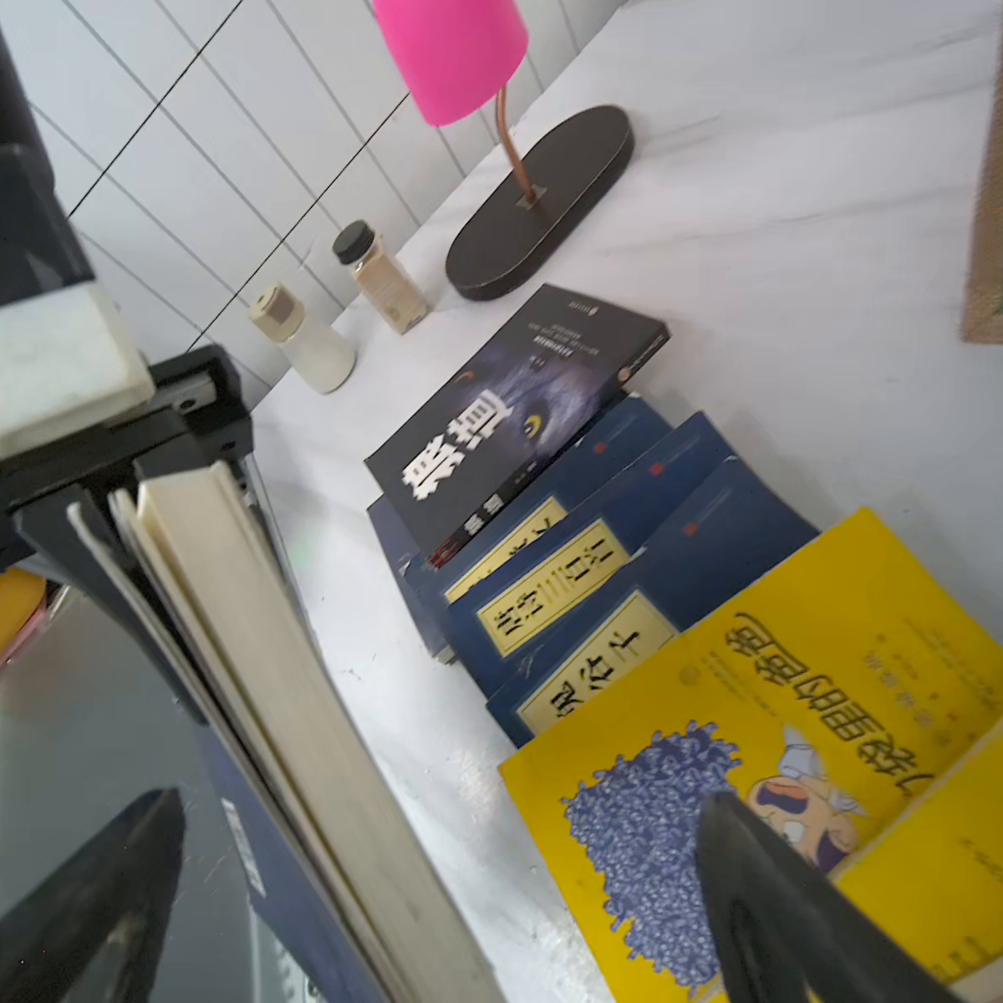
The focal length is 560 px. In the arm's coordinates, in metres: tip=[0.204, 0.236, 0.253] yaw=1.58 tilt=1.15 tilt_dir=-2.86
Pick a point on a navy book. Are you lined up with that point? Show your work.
Navy book: at (734, 531)
Going straight down, the gripper lands at: (697, 889)
Offset right in the image: about 0.060 m
Offset up in the image: about 0.139 m
Image right, in the arm's axes = (cos(yaw), sin(yaw)) = (cos(1.58), sin(1.58)) = (-0.009, 1.000)
Image up, in the arm's axes = (-sin(yaw), cos(yaw)) = (-1.000, -0.009)
Move = offset right * image right + offset up * image up = 0.060 * (-0.009, 1.000) + 0.139 * (-1.000, -0.009) = (-0.140, 0.059) m
New position = tip + move = (0.204, 0.236) + (-0.140, 0.059) = (0.064, 0.295) m
Distance to move = sqrt((-0.140)^2 + 0.059^2) = 0.152 m
Lined up (within 0.02 m)? 0.152 >= 0.02, so no
